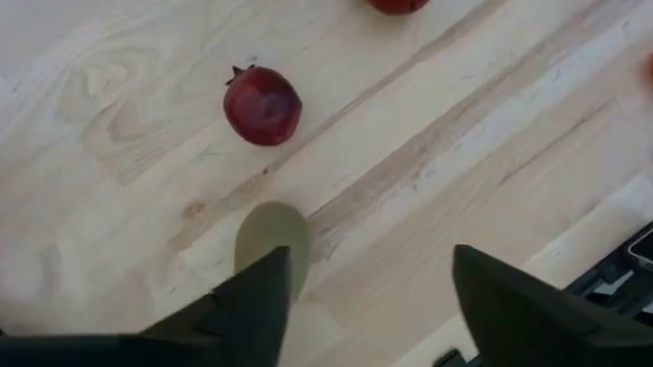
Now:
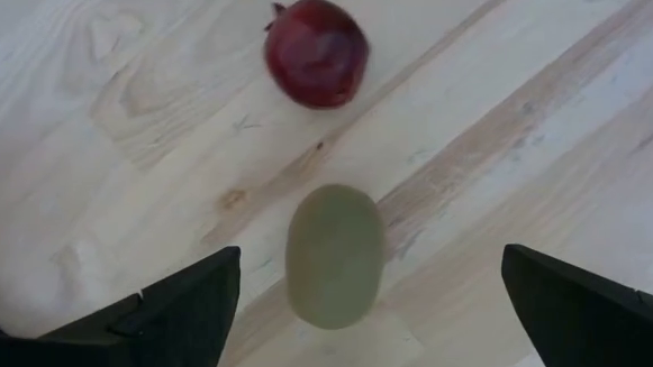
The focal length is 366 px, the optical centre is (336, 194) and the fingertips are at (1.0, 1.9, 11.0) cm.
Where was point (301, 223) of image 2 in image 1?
[248, 231]
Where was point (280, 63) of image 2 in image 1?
[234, 114]
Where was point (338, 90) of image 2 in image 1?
[278, 133]
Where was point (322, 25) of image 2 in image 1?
[266, 88]
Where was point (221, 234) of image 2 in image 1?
[185, 237]
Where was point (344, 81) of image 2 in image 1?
[282, 127]
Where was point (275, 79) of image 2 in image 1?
[231, 124]
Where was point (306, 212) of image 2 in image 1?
[252, 222]
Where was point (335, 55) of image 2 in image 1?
[276, 110]
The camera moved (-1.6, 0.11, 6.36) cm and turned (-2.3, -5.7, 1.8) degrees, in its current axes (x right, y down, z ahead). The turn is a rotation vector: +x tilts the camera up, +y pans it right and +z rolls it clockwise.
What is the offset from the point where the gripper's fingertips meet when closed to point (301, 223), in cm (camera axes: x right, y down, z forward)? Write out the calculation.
Same point in image 1: (248, 231)
Lens distortion: small
Without the rotation = (248, 231) rotated by (2.3, 5.7, -1.8) degrees = (287, 218)
Disparity in x = 287 − 301 = -14 px
Pixels from centre = 287 − 336 = -49 px
Depth = (focal length × move right − pixels from centre × move ahead) / disparity = (366 × (-1.6) − (-49) × 6.36) / (-14) = (-585.6 − (-311.64)) / (-14) = -273.96 / (-14) = 19.6 cm
Right of the camera = (x − centre x) × depth / focal length = (301 − 336) × 19.6 / 366 = -1.9 cm
Down from the camera = (y − centre y) × depth / focal length = (223 − 194) × 19.6 / 366 = 1.6 cm
Offset = (right, down, depth) − fingertips = (-1.9, 1.6, 19.6) − (1.0, 1.9, 11.0) = (-2.9, -0.3, 8.6) cm
Between the fingers? no
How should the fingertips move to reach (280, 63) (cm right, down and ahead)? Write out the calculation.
Same point in image 1: (234, 114)
Lens distortion: small
Without the rotation = (234, 114) rotated by (2.3, 5.7, -1.8) degrees = (269, 103)
Disparity in y = 103 − 63 = 40 px
Pixels from centre = 103 − 194 = -91 px
Depth = (focal length × move down − pixels from centre × move ahead) / disparity = (366 × 0.11 − (-91) × 6.36) / 40 = (40.26 − (-578.76)) / 40 = 619.02 / 40 = 15.5 cm
Right of the camera = (x − centre x) × depth / focal length = (280 − 336) × 15.5 / 366 = -2.4 cm
Down from the camera = (y − centre y) × depth / focal length = (63 − 194) × 15.5 / 366 = -5.5 cm
Offset = (right, down, depth) − fingertips = (-2.4, -5.5, 15.5) − (1.0, 1.9, 11.0) = (-3.4, -7.4, 4.5) cm
Between the fingers? no
